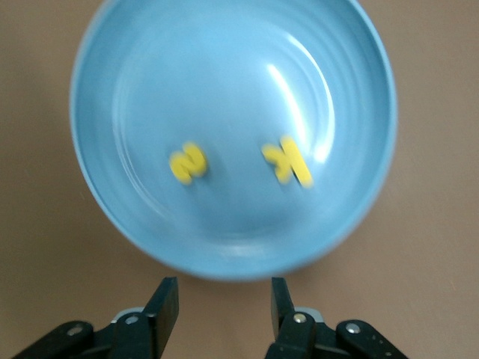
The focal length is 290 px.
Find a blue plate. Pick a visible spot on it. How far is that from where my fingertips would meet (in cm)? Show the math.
Where the fingertips would meet: at (223, 292), depth ~ 16.4 cm
Blue plate: at (224, 74), depth ~ 18.8 cm
Ahead = object depth - fingertip depth = 18.8 - 16.4 = 2.4 cm
Right of the fingertips ~ -0.1 cm
Down from the fingertips ~ -13.3 cm
Total distance = sqrt(ahead**2 + right**2 + down**2) = sqrt(2.4**2 + (-0.1)**2 + (-13.3)**2) = 13.5 cm
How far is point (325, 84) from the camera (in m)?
0.182
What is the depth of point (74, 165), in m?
0.216
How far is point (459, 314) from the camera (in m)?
0.205
